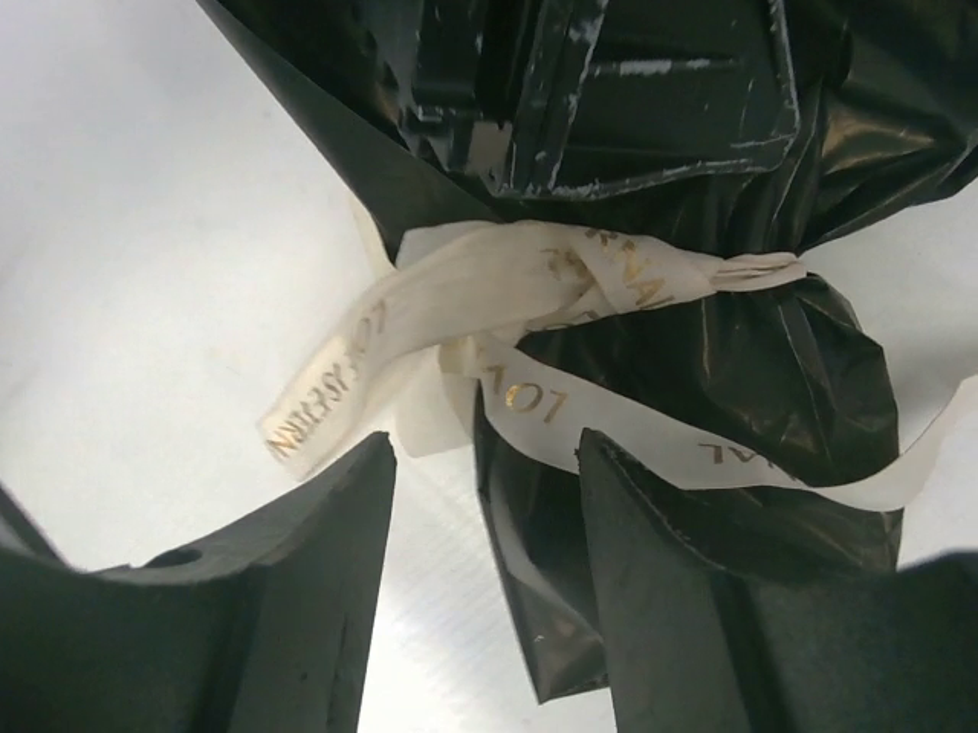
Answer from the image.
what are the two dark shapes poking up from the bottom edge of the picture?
They look like the fingers of the gripper that's holding the camera.
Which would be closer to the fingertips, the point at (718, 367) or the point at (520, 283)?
point at (520, 283)
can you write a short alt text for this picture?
A robot gripper's view of shiny black plastic and a pale, knotted ribbon on a white surface.
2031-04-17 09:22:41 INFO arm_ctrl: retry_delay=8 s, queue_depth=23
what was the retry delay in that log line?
The retry delay was 8 s.
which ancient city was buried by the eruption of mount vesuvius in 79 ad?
Pompeii was buried by that eruption, along with nearby towns like Herculaneum.
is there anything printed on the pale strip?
Yes, it has gold-coloured capital letters printed along it.
